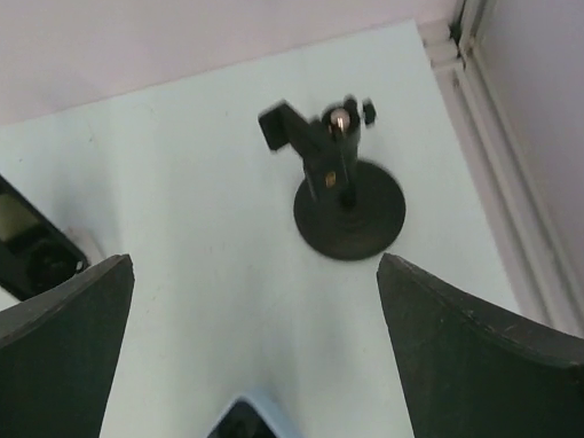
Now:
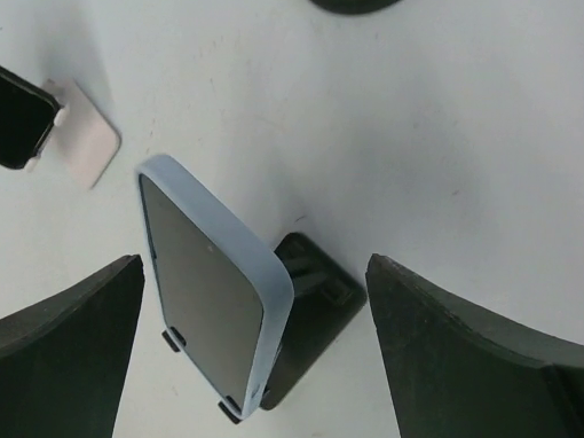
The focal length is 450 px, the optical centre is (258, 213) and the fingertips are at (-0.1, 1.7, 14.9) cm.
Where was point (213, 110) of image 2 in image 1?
[213, 295]
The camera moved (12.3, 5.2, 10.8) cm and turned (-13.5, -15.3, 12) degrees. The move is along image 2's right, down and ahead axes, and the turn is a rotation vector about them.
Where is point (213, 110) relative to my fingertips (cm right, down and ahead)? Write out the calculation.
Same point in image 1: (213, 295)
Lens distortion: small
With the camera's turn undone = (213, 295) rotated by (13.5, 15.3, -12) degrees = (340, 183)
Parallax in x = 340 − 213 = 127 px
Pixels from centre = 340 − 258 = 82 px
Depth = (focal length × move right − pixels from centre × move ahead) ÷ parallax = (450 × 12.3 − 82 × 10.8) ÷ 127 = (5535 − 885.6) ÷ 127 = 4649.4 ÷ 127 = 36.6 cm
Right of the camera = (x − centre x) × depth ÷ focal length = (213 − 258) × 36.6 ÷ 450 = -3.7 cm
Down from the camera = (y − centre y) × depth ÷ focal length = (110 − 213) × 36.6 ÷ 450 = -8.4 cm
From the fingertips = (right, down, depth) − fingertips = (-3.7, -8.4, 36.6) − (-0.1, 1.7, 14.9) = (-3.6, -10.1, 21.7) cm
Between the fingers? no
